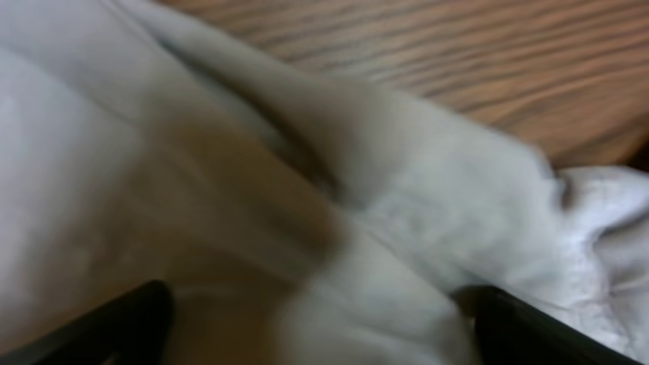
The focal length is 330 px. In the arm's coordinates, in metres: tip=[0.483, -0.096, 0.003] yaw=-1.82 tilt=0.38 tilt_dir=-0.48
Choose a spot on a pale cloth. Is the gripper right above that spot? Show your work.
Pale cloth: pixel (260, 183)
Spot straight below the gripper: (321, 291)
Error right in the picture ≈ -0.018 m
Error up in the picture ≈ 0.033 m
Picture right, in the arm's axes = (cos(yaw), sin(yaw)) = (cos(-1.82), sin(-1.82)) = (-0.247, -0.969)
Picture up, in the arm's axes = (-sin(yaw), cos(yaw)) = (0.969, -0.247)
Move = error right · picture right + error up · picture up = -0.018 · (-0.247, -0.969) + 0.033 · (0.969, -0.247) = (0.036, 0.009) m
Target = tip + move = (0.483, -0.096) + (0.036, 0.009) = (0.519, -0.087) m
Distance to move = √(0.036² + 0.009²) = 0.037 m
Lined up (within 0.02 m)? 0.037 ≥ 0.02, so no
